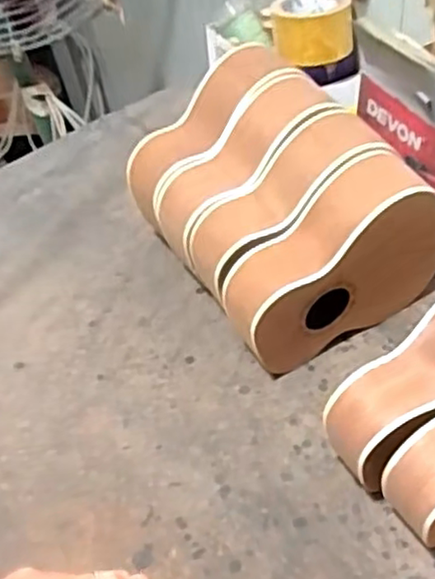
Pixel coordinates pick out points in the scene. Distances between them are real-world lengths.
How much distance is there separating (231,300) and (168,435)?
0.161 meters

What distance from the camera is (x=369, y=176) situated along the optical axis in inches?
24.81

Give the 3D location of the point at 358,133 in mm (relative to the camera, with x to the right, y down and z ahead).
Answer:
(141, -147, 665)

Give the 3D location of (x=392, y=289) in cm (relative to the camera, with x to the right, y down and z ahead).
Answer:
(19.1, 0.1, 69.9)

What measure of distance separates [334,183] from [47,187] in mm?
454

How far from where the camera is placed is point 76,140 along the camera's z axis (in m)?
1.002

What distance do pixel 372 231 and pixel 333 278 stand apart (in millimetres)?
58

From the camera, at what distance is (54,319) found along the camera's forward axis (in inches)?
31.37

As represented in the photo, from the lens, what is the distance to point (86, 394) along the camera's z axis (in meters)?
0.723

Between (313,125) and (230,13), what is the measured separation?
364 millimetres

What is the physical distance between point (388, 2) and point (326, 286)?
0.452m

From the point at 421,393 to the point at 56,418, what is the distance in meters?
0.391

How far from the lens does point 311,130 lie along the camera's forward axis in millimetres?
690

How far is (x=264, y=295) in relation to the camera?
2.029ft

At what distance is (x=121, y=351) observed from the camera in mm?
753

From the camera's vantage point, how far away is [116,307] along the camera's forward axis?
0.795 m

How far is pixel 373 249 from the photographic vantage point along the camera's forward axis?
626 mm

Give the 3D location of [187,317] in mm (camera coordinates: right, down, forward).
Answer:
(-32, 37, 774)
